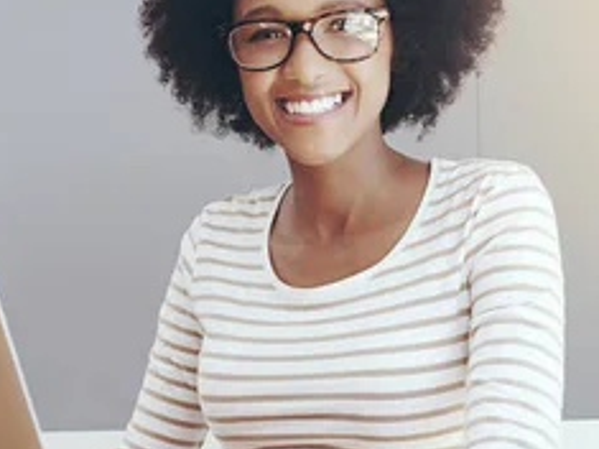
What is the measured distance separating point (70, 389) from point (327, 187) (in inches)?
76.3

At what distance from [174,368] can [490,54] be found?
1400 millimetres

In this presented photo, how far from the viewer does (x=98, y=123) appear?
3313mm

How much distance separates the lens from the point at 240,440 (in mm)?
1388

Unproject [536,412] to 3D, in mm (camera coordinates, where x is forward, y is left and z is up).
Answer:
(1120, -184, -146)

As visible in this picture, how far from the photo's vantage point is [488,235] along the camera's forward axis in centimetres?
128

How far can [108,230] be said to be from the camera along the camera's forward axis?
129 inches

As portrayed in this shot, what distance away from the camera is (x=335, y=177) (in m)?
1.47

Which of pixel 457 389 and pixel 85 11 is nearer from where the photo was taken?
pixel 457 389

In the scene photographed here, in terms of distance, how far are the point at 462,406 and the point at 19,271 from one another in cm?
229

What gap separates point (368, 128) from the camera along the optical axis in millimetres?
1473

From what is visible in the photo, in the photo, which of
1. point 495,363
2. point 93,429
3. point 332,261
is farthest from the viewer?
point 93,429

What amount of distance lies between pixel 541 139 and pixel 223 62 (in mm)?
1103

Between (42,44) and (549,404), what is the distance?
2522 mm

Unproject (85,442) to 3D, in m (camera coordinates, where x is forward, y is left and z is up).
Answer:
(3.10, 0.47, -0.48)

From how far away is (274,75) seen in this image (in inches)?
56.2

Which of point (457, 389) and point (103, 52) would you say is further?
point (103, 52)

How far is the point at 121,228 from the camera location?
324cm

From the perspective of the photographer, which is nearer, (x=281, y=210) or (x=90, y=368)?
(x=281, y=210)

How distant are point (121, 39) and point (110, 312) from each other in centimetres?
64

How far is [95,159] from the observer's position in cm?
331

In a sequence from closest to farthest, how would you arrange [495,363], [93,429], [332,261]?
[495,363]
[332,261]
[93,429]

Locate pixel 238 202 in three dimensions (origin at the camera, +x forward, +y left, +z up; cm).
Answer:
(156, 7, 2)
